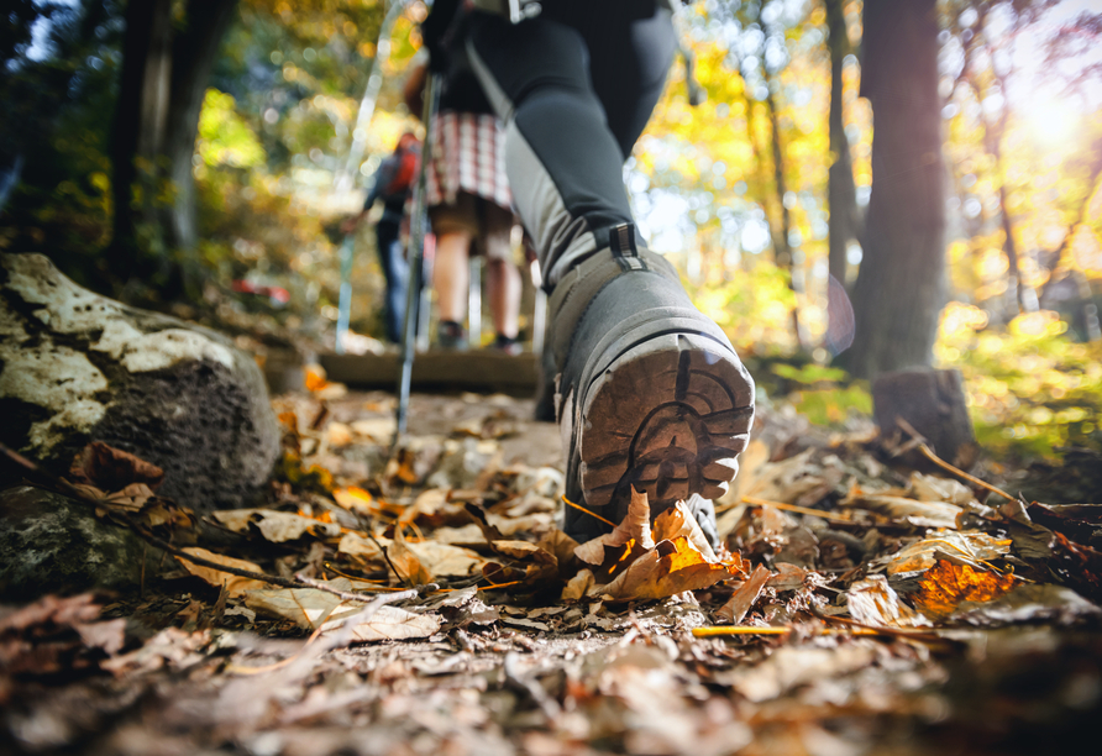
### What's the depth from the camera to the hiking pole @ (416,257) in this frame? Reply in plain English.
The depth of the hiking pole @ (416,257) is 138.9 cm.

